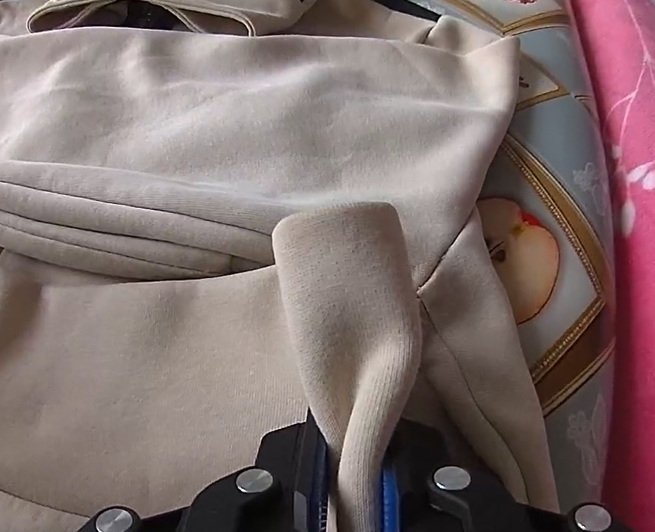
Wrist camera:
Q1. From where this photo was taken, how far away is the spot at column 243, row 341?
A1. The spot at column 243, row 341 sits about 13.9 cm away.

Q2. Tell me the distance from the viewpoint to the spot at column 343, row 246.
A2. Somewhere near 10.5 cm.

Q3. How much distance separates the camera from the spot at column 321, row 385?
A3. Close to 10.3 cm.

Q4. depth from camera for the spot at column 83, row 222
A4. It's roughly 16.4 cm from the lens.

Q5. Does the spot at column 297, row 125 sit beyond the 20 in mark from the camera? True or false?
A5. false

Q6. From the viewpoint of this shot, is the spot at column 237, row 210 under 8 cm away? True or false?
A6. false

